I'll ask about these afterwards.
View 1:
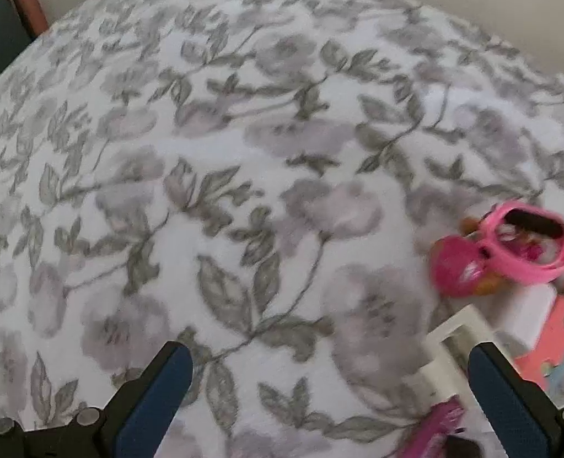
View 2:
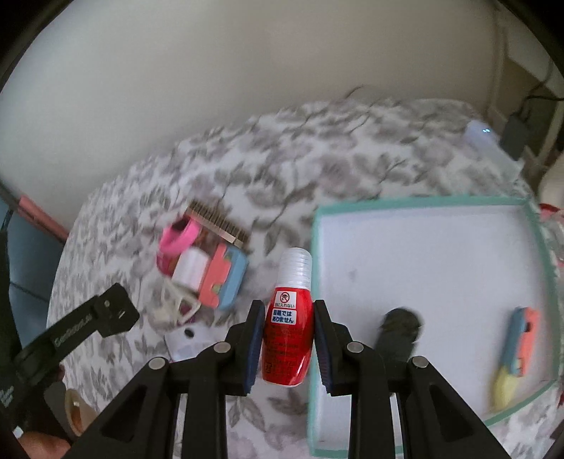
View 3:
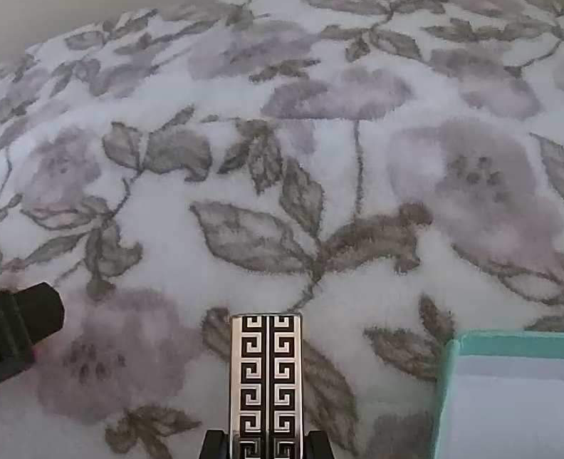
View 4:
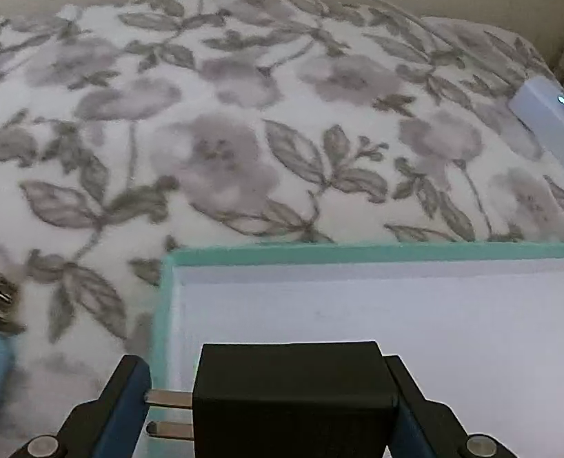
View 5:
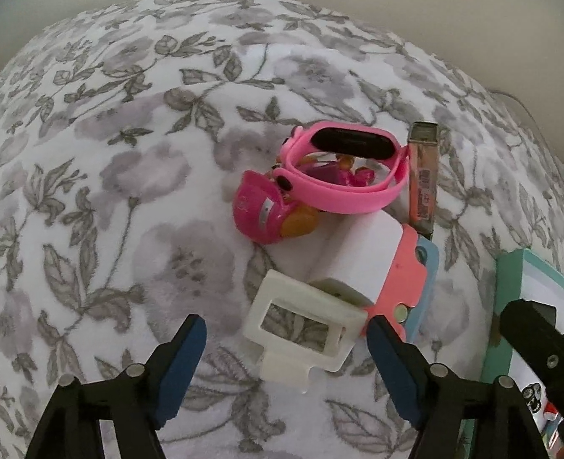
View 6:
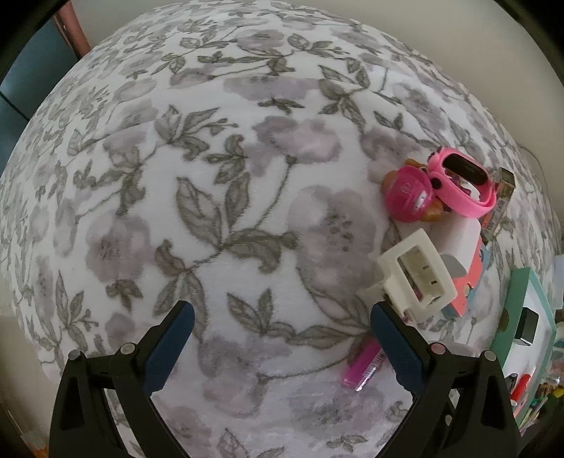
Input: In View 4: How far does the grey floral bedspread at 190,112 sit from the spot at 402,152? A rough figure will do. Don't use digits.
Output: One hundred thirty-eight millimetres.
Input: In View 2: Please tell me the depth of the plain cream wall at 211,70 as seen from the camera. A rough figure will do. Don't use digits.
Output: Three hundred fifty-three millimetres.
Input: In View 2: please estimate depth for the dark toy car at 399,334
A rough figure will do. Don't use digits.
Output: One hundred thirty-eight millimetres.
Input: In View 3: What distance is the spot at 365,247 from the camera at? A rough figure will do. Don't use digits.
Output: One hundred fifty-nine millimetres.
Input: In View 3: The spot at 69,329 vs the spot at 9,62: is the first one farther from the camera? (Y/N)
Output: N.
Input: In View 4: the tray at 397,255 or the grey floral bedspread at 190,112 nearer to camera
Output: The tray.
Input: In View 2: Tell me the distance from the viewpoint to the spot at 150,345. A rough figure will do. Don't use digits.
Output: Two hundred twenty-four millimetres.
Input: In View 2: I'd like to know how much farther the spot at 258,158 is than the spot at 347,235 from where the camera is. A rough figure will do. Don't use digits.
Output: One hundred eight millimetres.
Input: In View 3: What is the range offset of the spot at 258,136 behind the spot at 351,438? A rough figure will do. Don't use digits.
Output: Seventy-three millimetres.
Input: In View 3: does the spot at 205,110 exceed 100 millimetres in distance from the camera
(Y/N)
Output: Y.
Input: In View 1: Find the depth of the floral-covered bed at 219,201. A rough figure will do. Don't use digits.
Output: Two hundred thirty-three millimetres.
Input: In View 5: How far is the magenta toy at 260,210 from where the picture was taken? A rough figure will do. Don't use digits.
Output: One hundred sixteen millimetres.
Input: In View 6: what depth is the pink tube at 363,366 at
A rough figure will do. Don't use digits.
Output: One hundred seventeen millimetres.
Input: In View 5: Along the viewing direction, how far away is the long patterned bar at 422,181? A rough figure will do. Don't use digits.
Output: One hundred fifteen millimetres.
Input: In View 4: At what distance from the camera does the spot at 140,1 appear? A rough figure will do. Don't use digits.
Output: Three hundred thirty-four millimetres.
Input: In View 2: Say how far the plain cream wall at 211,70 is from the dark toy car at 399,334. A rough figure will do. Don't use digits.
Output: Five hundred twenty-nine millimetres.
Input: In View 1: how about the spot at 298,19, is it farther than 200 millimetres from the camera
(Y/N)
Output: Y.
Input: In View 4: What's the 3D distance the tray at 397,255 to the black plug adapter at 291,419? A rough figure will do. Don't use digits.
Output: One hundred twenty-two millimetres.
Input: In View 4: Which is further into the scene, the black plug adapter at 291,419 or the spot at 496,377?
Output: The spot at 496,377.
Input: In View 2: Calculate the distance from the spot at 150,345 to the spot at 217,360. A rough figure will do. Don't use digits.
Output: Two hundred forty-seven millimetres.
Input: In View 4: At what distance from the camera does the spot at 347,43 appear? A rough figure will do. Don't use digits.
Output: Three hundred twenty-four millimetres.
